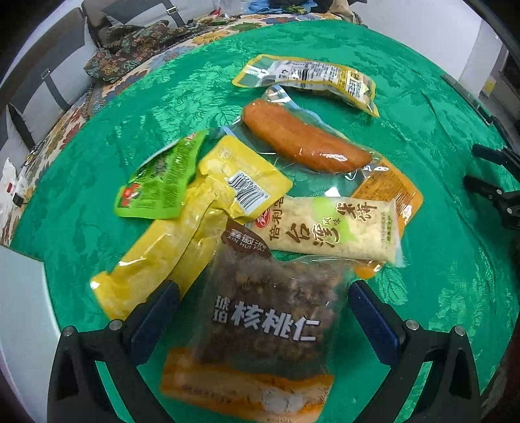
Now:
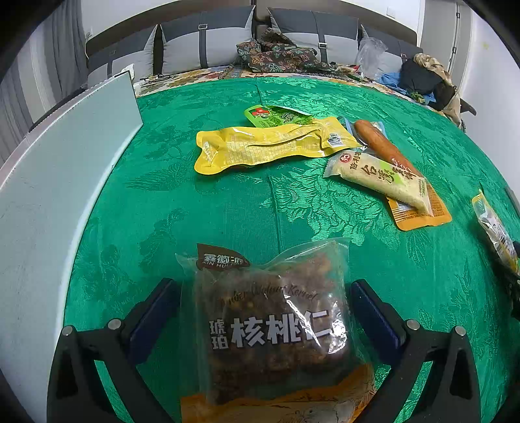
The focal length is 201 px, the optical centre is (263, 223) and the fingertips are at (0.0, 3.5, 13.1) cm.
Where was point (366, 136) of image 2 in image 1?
[268, 140]
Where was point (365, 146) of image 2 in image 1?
[274, 157]
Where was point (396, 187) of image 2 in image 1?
[344, 248]
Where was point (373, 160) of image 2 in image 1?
[303, 204]
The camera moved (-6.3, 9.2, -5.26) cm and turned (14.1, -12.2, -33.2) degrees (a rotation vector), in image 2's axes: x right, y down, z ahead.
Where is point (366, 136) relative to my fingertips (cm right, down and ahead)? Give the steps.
In image 1: (268, 140)
Lens distortion: too large to triangulate
Estimated depth ≈ 19.2 cm
Right of the camera ≈ 11.8 cm
Down from the camera ≈ -10.0 cm
From the fingertips = (right, down, depth) − fingertips = (11.8, -10.0, 19.2) − (0.0, 3.5, 13.1) = (11.8, -13.5, 6.1) cm
Would the fingertips close on that exact spot? no
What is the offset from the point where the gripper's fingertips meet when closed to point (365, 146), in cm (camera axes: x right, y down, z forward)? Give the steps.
In image 1: (274, 157)
Lens distortion: too large to triangulate
Estimated depth ≈ 18.7 cm
Right of the camera ≈ 11.2 cm
Down from the camera ≈ -8.5 cm
From the fingertips = (right, down, depth) − fingertips = (11.2, -8.5, 18.7) − (0.0, 3.5, 13.1) = (11.2, -12.0, 5.6) cm
Would the fingertips close on that exact spot? no
